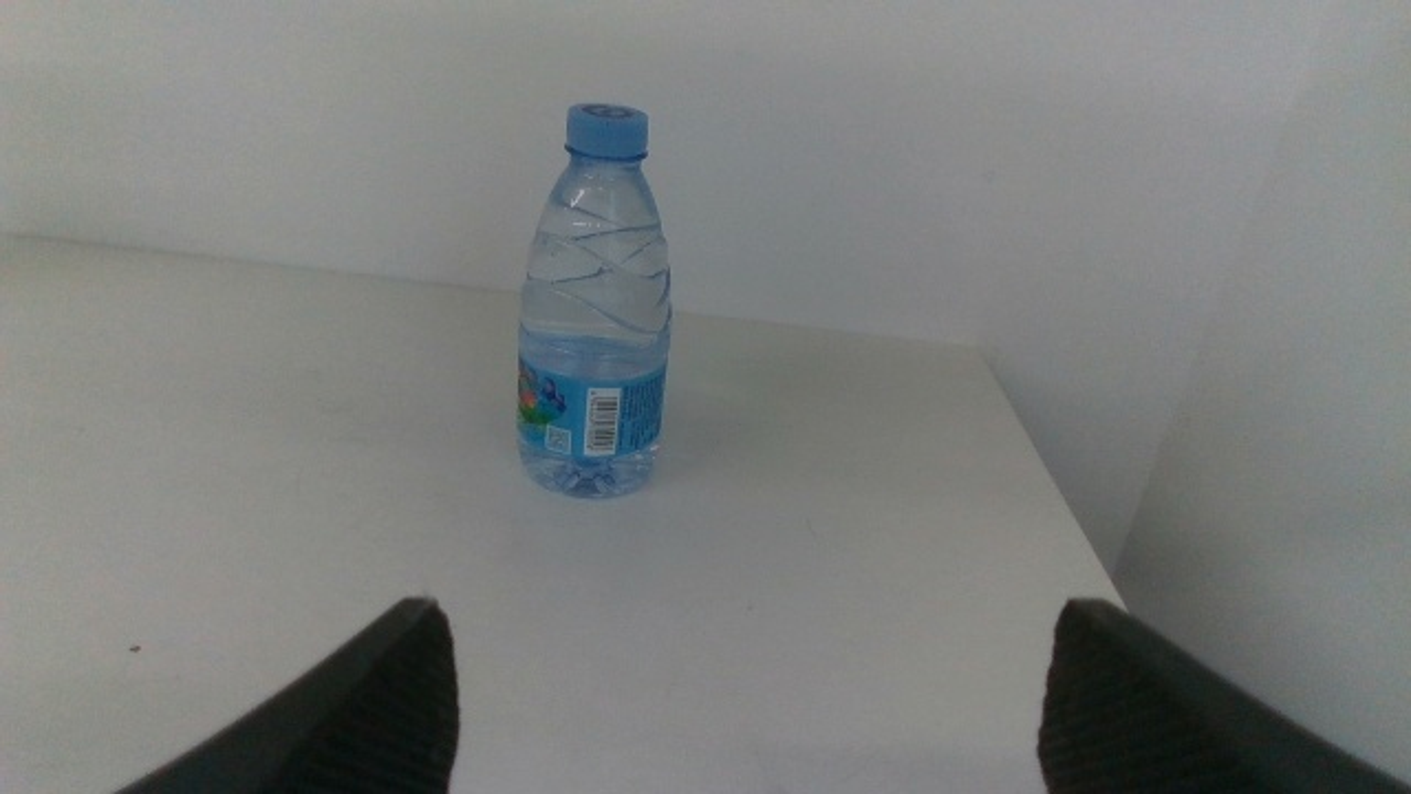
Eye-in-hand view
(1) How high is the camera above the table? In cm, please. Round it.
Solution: 25 cm.
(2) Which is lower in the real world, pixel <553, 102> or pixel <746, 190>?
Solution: Pixel <746, 190>.
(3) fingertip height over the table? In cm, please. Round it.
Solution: 17 cm.
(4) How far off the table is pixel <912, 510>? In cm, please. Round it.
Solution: 0 cm.
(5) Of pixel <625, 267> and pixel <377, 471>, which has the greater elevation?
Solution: Pixel <625, 267>.
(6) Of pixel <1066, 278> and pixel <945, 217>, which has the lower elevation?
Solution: Pixel <1066, 278>.
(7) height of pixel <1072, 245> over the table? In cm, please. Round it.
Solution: 8 cm.
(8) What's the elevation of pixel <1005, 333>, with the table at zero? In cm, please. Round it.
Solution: 2 cm.
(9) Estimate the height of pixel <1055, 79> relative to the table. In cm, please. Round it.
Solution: 18 cm.
